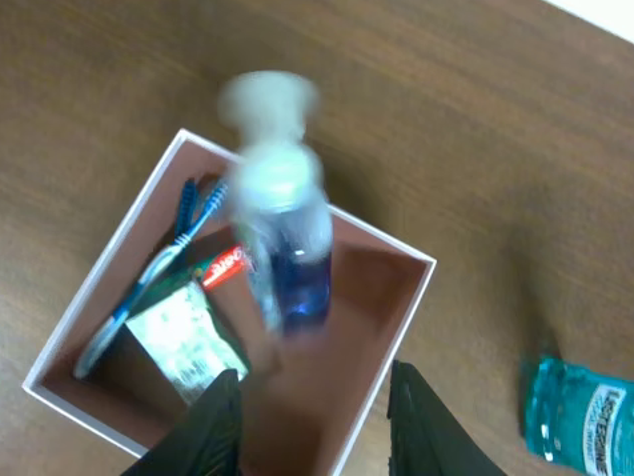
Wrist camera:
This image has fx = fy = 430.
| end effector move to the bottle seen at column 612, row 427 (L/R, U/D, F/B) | right by 193 millimeters, down by 147 millimeters and forward by 121 millimeters |
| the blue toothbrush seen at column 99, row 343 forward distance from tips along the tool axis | 183 millimeters |
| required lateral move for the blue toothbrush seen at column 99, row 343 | left |
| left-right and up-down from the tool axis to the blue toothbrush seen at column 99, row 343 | left by 149 millimeters and down by 133 millimeters |
